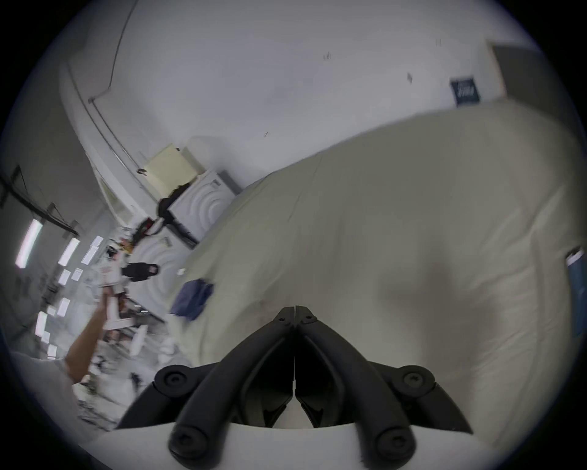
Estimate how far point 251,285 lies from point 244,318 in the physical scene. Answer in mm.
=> ~99 millimetres
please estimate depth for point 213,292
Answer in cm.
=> ~54.2 centimetres
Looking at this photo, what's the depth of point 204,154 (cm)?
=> ~146.9 centimetres
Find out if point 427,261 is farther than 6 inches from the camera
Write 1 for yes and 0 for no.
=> 1
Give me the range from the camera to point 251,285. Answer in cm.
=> ~45.4 centimetres
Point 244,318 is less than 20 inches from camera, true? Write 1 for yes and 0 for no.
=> 1
